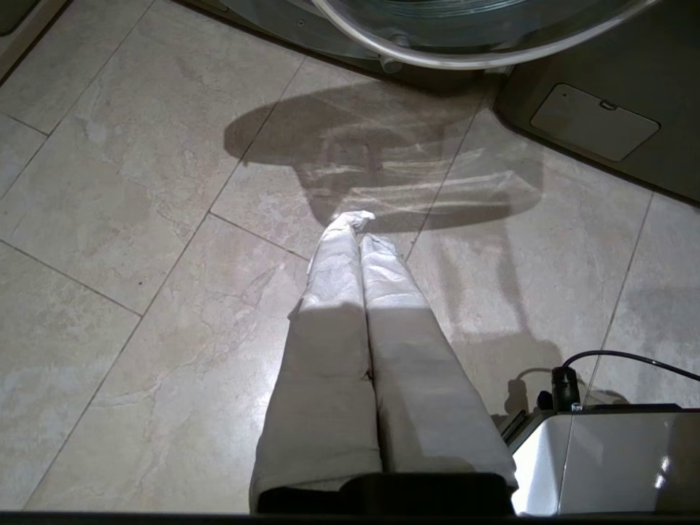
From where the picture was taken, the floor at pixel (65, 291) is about 72.9 centimetres away.
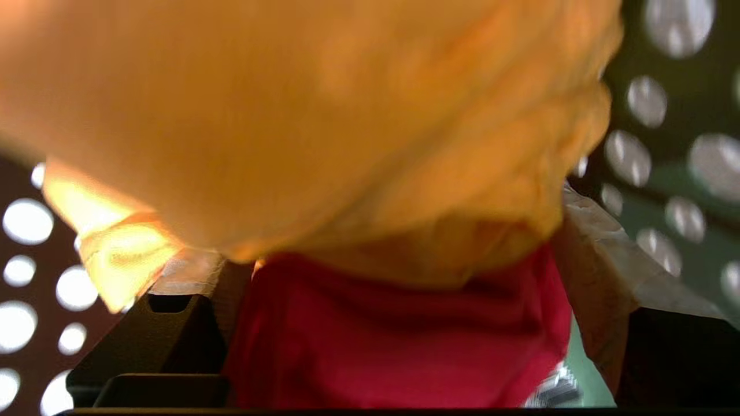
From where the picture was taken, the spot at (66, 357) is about 17.4 centimetres away.
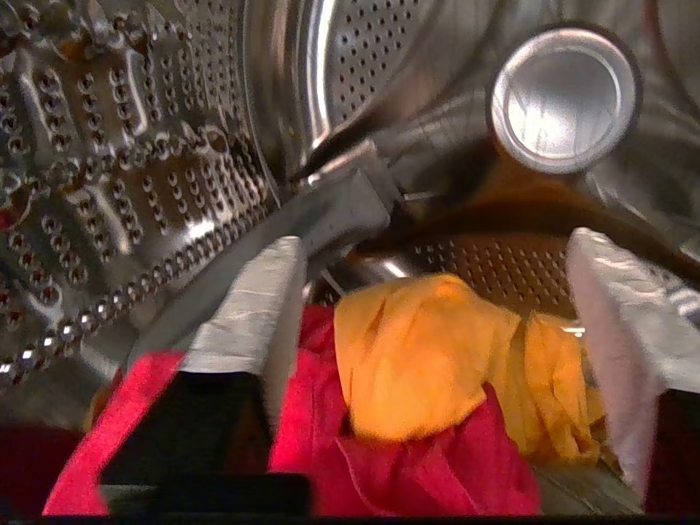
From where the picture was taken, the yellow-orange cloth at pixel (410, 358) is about 27.6 centimetres away.
